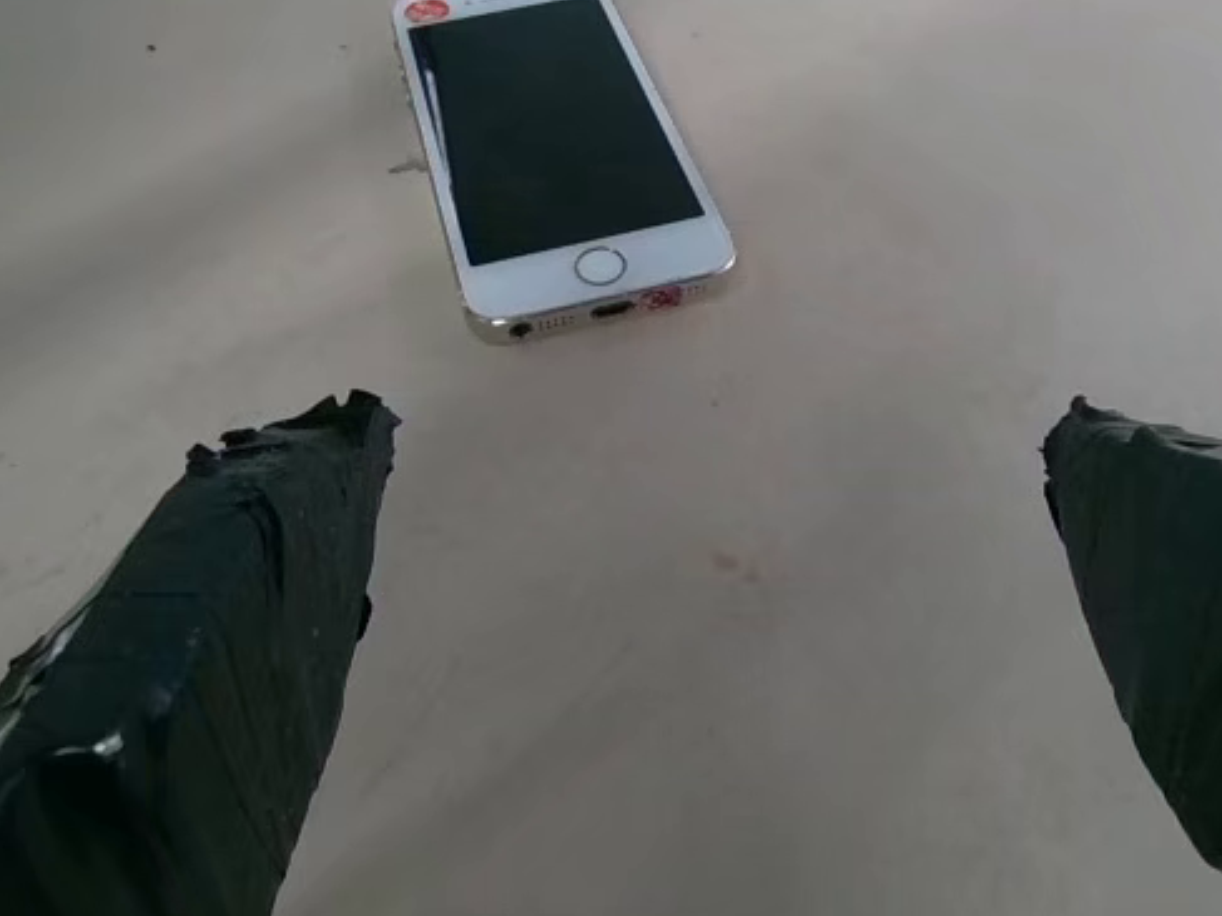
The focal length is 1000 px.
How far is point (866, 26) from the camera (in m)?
0.253
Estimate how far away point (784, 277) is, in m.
0.204
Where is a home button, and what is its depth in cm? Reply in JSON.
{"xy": [595, 264], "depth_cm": 20.5}
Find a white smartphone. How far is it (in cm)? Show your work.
Location: (573, 202)
Endpoints: (433, 178), (669, 117)
Apparent size = sqrt((669 - 433)**2 + (178 - 117)**2) = 244 px
Physical size ~ 5.6 cm
Depth = focal length * physical size / apparent size = 1000 * 5.6 / 244 = 23.0 cm
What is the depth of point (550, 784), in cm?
14.0
